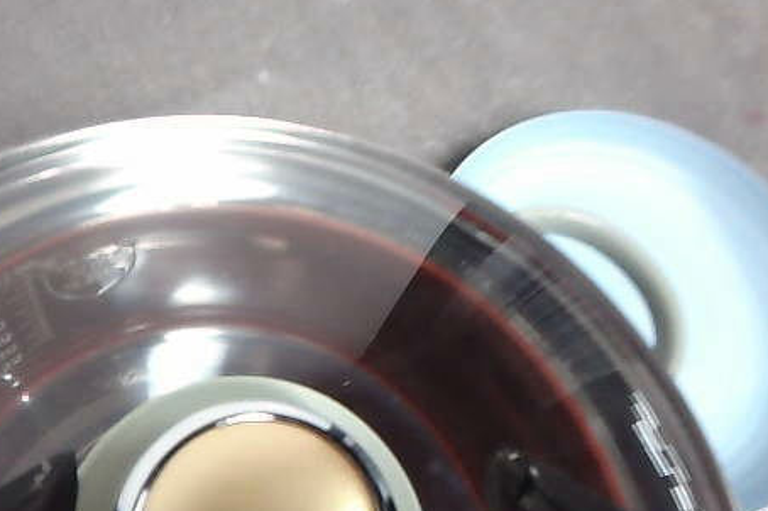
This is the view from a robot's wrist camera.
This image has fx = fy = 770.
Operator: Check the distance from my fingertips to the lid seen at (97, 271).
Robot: about 11.4 centimetres
